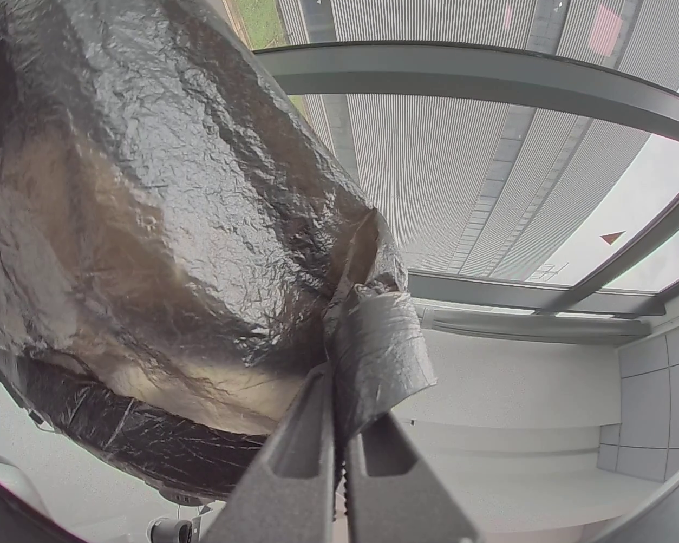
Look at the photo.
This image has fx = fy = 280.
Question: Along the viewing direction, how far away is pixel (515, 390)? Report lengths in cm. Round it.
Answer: ~204 centimetres

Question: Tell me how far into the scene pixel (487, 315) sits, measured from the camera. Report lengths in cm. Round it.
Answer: ~210 centimetres

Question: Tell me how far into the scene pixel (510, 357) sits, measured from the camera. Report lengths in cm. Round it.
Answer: ~206 centimetres

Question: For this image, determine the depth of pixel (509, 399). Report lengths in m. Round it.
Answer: ~2.03 metres

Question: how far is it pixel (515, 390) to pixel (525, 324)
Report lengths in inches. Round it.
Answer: ~22 inches

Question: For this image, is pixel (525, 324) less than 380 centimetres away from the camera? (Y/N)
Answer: Y

